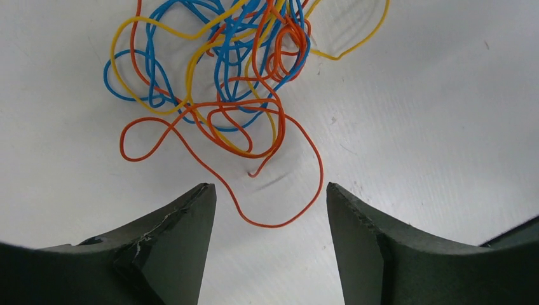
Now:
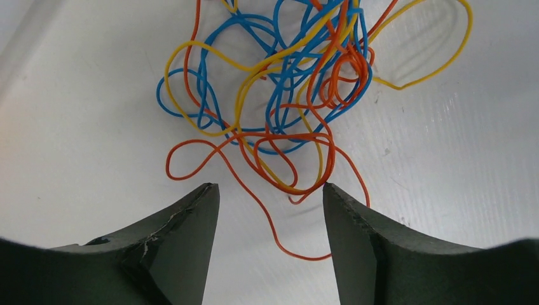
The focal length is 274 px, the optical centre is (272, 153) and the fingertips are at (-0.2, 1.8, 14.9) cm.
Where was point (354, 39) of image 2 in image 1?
[291, 12]
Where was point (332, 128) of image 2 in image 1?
[282, 100]
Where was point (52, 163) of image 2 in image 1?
out of view
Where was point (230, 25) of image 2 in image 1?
[173, 3]
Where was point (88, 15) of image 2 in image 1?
out of view
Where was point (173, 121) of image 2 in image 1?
[124, 105]
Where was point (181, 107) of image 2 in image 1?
[132, 90]
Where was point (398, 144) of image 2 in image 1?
[342, 112]
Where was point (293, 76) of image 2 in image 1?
[239, 48]
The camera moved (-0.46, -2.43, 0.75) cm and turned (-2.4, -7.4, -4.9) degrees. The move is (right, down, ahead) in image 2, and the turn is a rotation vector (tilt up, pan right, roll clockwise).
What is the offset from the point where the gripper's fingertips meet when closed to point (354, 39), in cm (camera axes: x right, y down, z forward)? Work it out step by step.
Same point in image 1: (291, 12)
Lens distortion: small
Without the rotation = (291, 12) rotated by (2.4, 7.4, 4.9) degrees = (341, -2)
Disparity in y = -2 − 39 = -41 px
Pixels from centre = -2 − 153 = -155 px
Depth = (focal length × move down − pixels from centre × move ahead) / disparity = (274 × (-2.43) − (-155) × 0.75) / (-41) = (-665.82 − (-116.25)) / (-41) = -549.57 / (-41) = 13.4 cm
Right of the camera ≈ 4.1 cm
Down from the camera ≈ -5.7 cm
From the fingertips = (right, down, depth) − fingertips = (4.1, -5.7, 13.4) − (-0.2, 1.8, 14.9) = (4.3, -7.5, -1.5) cm
Between the fingers? no
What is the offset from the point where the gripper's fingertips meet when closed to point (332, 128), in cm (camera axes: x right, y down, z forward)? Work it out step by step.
Same point in image 1: (282, 100)
Lens distortion: small
Without the rotation = (282, 100) rotated by (2.4, 7.4, 4.9) degrees = (323, 90)
Disparity in y = 90 − 128 = -38 px
Pixels from centre = 90 − 153 = -63 px
Depth = (focal length × move down − pixels from centre × move ahead) / disparity = (274 × (-2.43) − (-63) × 0.75) / (-38) = (-665.82 − (-47.25)) / (-38) = -618.57 / (-38) = 16.3 cm
Right of the camera = (x − centre x) × depth / focal length = (332 − 272) × 16.3 / 274 = 3.6 cm
Down from the camera = (y − centre y) × depth / focal length = (128 − 153) × 16.3 / 274 = -1.5 cm
From the fingertips = (right, down, depth) − fingertips = (3.6, -1.5, 16.3) − (-0.2, 1.8, 14.9) = (3.8, -3.3, 1.4) cm
Between the fingers? no
